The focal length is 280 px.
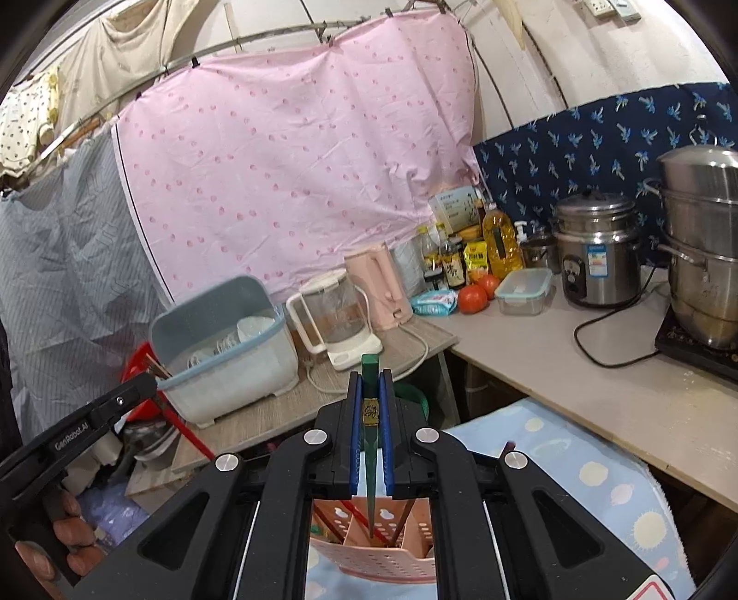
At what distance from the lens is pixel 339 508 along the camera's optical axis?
28.4 centimetres

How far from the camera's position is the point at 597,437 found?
31.9 cm

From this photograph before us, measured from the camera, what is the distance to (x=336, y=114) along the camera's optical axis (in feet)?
2.737

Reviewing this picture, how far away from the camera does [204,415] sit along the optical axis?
628mm

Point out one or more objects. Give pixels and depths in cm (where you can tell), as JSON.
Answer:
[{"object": "green chopstick", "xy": [370, 443], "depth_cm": 11.5}, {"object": "light blue dotted tablecloth", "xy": [595, 476]}]

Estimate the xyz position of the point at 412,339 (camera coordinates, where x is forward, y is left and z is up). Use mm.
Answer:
(745, -108, -75)

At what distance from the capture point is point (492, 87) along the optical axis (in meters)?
0.823

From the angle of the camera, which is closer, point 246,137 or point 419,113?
point 246,137

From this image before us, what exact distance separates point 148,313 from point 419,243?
102.2 cm

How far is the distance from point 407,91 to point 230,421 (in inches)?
48.58

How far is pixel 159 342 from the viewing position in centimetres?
66.6

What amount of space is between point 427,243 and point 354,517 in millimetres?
972

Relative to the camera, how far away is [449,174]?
1.045m

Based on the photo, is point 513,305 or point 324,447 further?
point 513,305

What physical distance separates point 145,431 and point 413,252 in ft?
3.659

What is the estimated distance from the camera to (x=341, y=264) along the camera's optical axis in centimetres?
94.8

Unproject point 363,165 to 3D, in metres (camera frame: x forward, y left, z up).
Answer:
(0.905, 0.029, 0.506)

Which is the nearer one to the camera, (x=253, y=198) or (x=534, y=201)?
(x=253, y=198)
